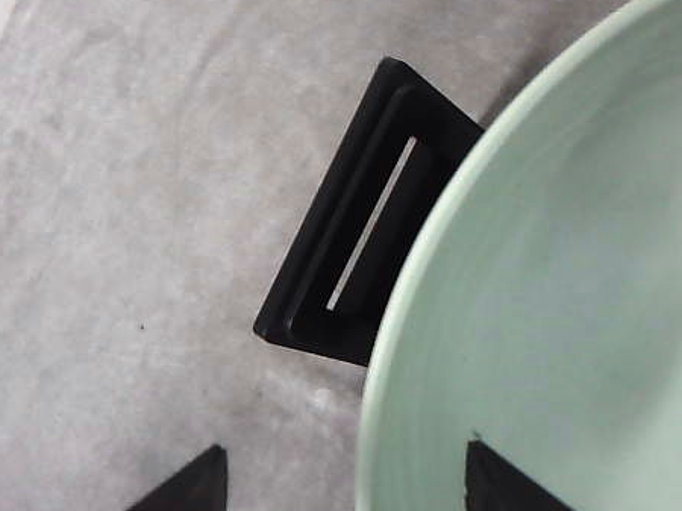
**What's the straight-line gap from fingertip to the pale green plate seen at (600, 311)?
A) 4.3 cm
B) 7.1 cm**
B

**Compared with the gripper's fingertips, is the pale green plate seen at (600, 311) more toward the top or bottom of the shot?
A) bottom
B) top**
B

